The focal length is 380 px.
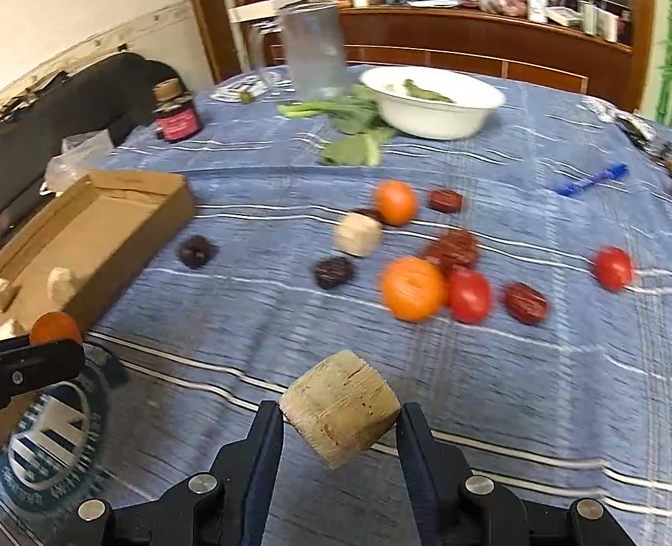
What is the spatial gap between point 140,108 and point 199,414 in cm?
133.5

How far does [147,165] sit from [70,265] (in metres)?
0.182

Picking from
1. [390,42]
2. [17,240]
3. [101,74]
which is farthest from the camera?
[101,74]

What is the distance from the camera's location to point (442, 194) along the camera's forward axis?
284 mm

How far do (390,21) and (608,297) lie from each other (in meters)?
0.916

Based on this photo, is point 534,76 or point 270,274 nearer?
point 270,274

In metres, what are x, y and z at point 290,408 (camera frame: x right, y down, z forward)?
(-0.014, 0.041, 0.110)

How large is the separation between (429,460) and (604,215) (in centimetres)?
29.1

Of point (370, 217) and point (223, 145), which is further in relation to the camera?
point (223, 145)

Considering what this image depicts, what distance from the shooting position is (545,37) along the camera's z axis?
0.653 meters

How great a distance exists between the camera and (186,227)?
0.324m

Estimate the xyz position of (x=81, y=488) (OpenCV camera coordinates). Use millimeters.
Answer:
(-152, 123, 159)

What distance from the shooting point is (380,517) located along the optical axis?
0.143m

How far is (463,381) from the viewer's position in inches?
7.37

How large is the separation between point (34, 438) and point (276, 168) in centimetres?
30.2

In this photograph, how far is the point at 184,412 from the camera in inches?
7.60

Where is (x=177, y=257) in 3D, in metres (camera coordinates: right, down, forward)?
(-0.123, -0.014, 0.276)

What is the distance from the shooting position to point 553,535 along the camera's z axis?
5.4 centimetres

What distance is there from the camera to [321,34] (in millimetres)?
402

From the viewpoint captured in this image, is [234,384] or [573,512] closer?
[573,512]

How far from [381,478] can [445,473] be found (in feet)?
0.316

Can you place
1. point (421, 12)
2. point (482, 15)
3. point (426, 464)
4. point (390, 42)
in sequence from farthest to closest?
point (390, 42)
point (421, 12)
point (482, 15)
point (426, 464)

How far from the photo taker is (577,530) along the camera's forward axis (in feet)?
0.165
